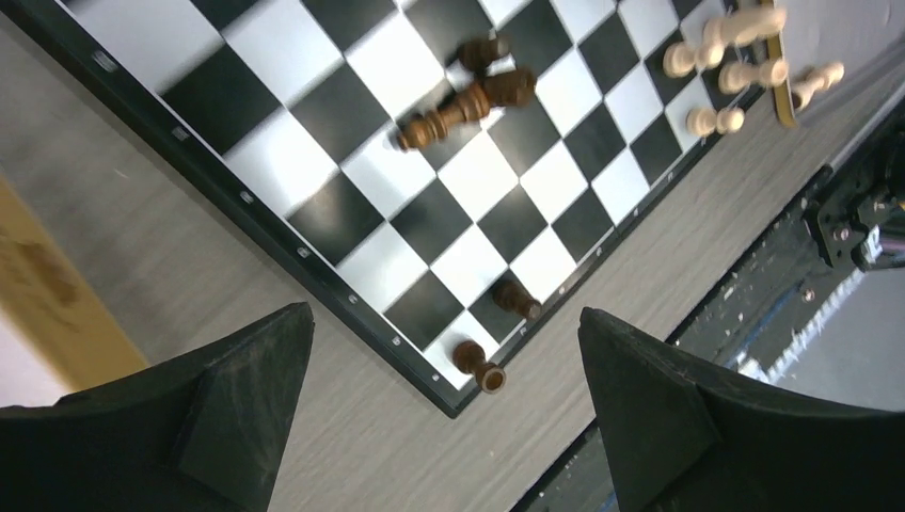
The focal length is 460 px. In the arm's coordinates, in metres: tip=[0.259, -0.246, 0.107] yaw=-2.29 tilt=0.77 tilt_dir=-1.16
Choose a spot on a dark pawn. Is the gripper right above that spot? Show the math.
Dark pawn: at (513, 299)
Going straight down, the gripper lands at: (385, 268)
Gap right in the image ≈ 0.064 m
Gap up in the image ≈ -0.020 m
Image right, in the arm's axes = (cos(yaw), sin(yaw)) = (cos(-2.29), sin(-2.29)) = (-0.659, -0.752)
Image up, in the arm's axes = (-sin(yaw), cos(yaw)) = (0.752, -0.659)
Move = gap right · image right + gap up · image up = 0.064 · (-0.659, -0.752) + (-0.020) · (0.752, -0.659) = (-0.057, -0.035) m
Target = tip + move = (0.259, -0.246) + (-0.057, -0.035) = (0.202, -0.281) m
Length of the move = √((-0.057)² + (-0.035)²) = 0.067 m
Lined up (within 0.02 m)? 0.067 ≥ 0.02, so no
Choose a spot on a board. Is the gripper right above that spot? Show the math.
Board: at (284, 82)
Going straight down, the gripper lands at: (385, 268)
Gap right in the image ≈ -0.040 m
Gap up in the image ≈ 0.079 m
Image right, in the arm's axes = (cos(yaw), sin(yaw)) = (cos(-2.29), sin(-2.29)) = (-0.659, -0.752)
Image up, in the arm's axes = (-sin(yaw), cos(yaw)) = (0.752, -0.659)
Move = gap right · image right + gap up · image up = -0.040 · (-0.659, -0.752) + 0.079 · (0.752, -0.659) = (0.086, -0.022) m
Target = tip + move = (0.259, -0.246) + (0.086, -0.022) = (0.345, -0.268) m
Length of the move = √(0.086² + (-0.022)²) = 0.089 m
Lined up (within 0.02 m)? 0.089 ≥ 0.02, so no
